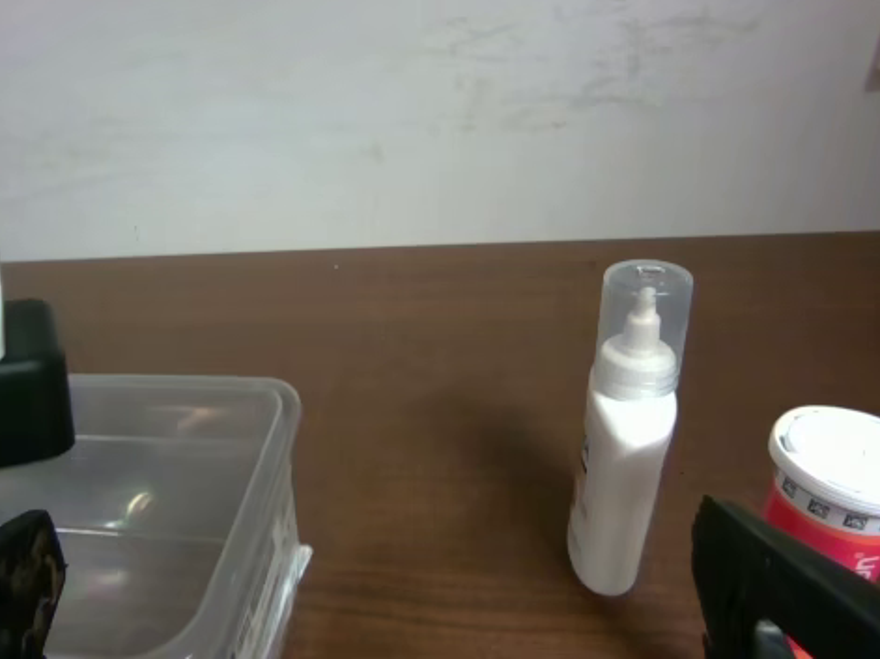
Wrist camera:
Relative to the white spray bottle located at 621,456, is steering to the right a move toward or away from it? Toward.
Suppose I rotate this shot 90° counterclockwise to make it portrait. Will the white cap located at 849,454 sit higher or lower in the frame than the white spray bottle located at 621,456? Higher.
